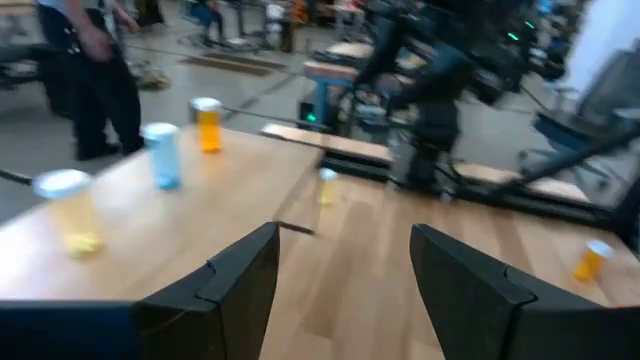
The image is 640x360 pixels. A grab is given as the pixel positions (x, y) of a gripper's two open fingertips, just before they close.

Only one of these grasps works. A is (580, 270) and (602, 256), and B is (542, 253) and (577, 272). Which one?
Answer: A

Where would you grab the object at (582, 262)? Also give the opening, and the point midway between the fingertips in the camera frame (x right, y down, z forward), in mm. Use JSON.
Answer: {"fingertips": [[572, 253], [609, 272]], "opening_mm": 46, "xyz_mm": [386, 115, 461]}

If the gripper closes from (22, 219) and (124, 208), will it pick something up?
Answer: Yes

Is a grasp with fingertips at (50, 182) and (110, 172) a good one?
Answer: No

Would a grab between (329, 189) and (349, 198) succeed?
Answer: No

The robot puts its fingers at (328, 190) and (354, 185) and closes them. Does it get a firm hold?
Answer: No

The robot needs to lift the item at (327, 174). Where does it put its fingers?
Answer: [[314, 186], [339, 189]]

